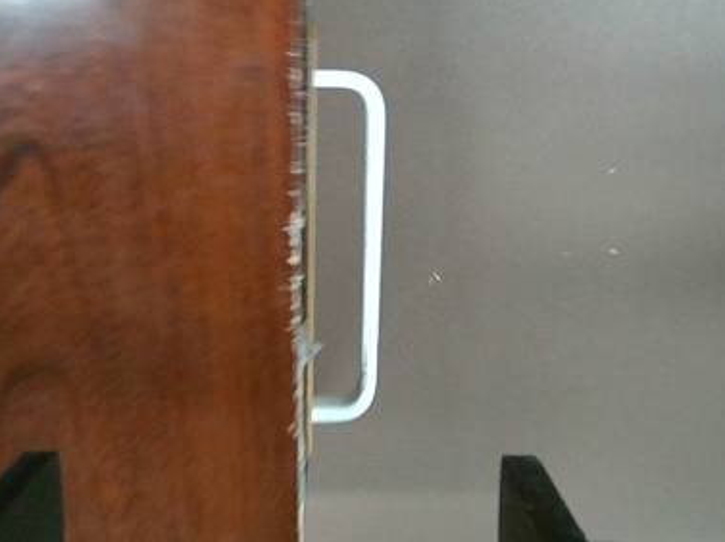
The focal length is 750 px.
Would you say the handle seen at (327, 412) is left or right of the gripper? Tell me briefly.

My answer: right.

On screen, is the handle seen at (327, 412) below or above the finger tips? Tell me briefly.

The handle seen at (327, 412) appears above the finger tips in the picture.

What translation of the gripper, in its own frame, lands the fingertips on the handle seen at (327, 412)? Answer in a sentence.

You'd move 0.010 m to the right, 0.111 m down and 0.360 m forward.

